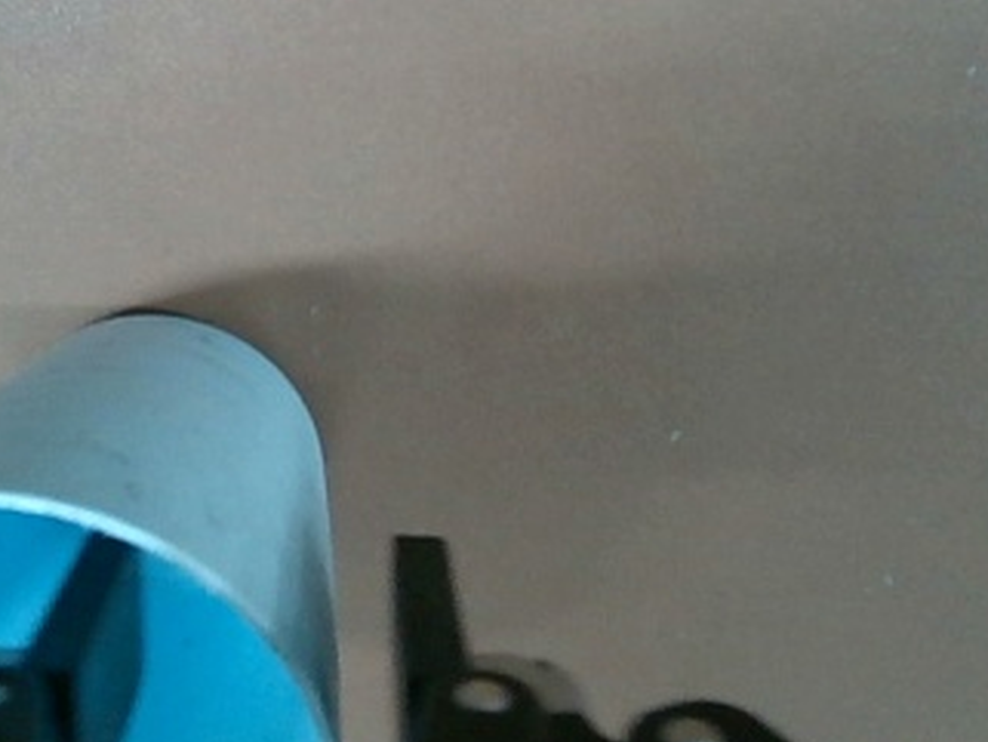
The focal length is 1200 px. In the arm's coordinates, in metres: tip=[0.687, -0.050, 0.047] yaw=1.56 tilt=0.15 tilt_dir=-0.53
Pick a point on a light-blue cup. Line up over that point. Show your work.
Light-blue cup: pixel (167, 472)
Going straight down, the gripper lands at: (297, 499)
Gap right in the picture ~ -0.006 m
Gap up in the picture ~ 0.038 m
Picture right, in the arm's axes = (cos(yaw), sin(yaw)) = (cos(1.56), sin(1.56)) = (0.011, 1.000)
Picture up, in the arm's axes = (-sin(yaw), cos(yaw)) = (-1.000, 0.011)
Move = gap right * picture right + gap up * picture up = -0.006 * (0.011, 1.000) + 0.038 * (-1.000, 0.011) = (-0.038, -0.006) m
Goal = tip + move = (0.687, -0.050) + (-0.038, -0.006) = (0.649, -0.056) m
Distance to move = sqrt((-0.038)**2 + (-0.006)**2) = 0.038 m
Lined up to begin with (within 0.02 m)? 0.038 >= 0.02, so no
